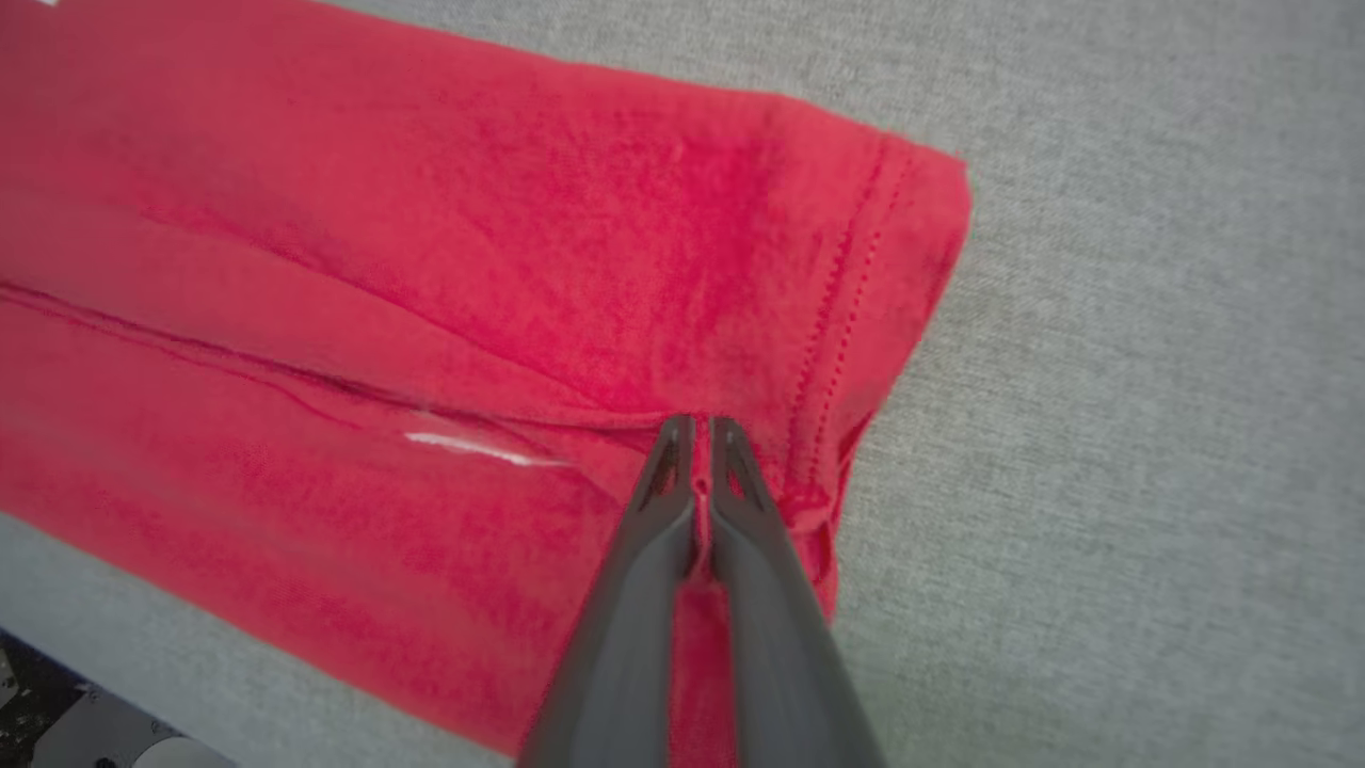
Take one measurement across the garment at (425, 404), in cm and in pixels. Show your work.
Actual size ~ 14.4 cm
Endpoints: (369, 689), (497, 47)
Size in the image = sqrt((497 - 369)**2 + (689 - 47)**2) = 655 px
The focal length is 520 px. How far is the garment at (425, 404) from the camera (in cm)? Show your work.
Depth = focal length * actual size / size in the image = 520 * 14.4 / 655 = 11.4 cm
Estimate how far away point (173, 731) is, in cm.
12.6
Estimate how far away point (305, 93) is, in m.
0.120
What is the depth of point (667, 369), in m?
0.107
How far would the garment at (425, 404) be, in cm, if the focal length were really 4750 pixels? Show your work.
Depth = focal length * actual size / size in the image = 4750 * 14.4 / 655 = 104.4 cm
